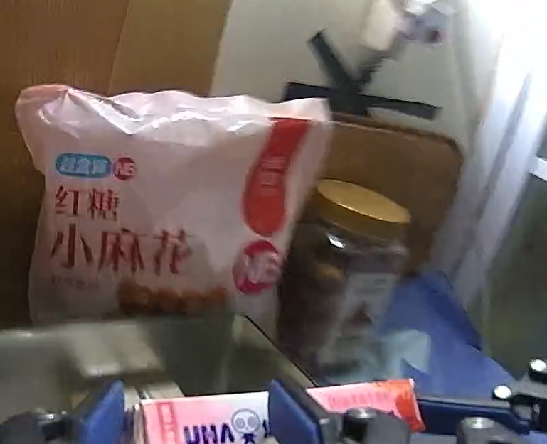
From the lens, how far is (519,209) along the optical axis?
633 mm

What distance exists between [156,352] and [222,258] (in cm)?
8.2

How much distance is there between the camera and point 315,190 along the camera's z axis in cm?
46.1

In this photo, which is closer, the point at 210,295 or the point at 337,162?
the point at 210,295

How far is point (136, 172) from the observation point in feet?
1.086

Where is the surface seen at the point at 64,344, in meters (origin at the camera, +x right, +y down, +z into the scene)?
(-0.133, 0.078, 0.316)

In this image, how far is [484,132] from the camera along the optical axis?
0.656 metres

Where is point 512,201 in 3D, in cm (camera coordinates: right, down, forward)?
(30.7, -3.1, 63.5)

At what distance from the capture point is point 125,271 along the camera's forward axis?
34.7 cm

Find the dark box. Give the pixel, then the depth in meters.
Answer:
(122,352), 0.345 meters

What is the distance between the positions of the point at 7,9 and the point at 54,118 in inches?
3.19

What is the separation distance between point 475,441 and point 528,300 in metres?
0.612

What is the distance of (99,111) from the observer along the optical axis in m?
0.322

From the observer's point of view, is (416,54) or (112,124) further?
(416,54)

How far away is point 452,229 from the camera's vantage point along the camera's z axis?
687mm

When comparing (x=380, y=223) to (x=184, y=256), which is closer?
(x=184, y=256)

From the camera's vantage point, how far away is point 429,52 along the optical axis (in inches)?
21.49

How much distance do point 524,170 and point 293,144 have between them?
37.3cm

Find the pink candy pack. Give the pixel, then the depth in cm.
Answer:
(206, 430), 14.1 cm
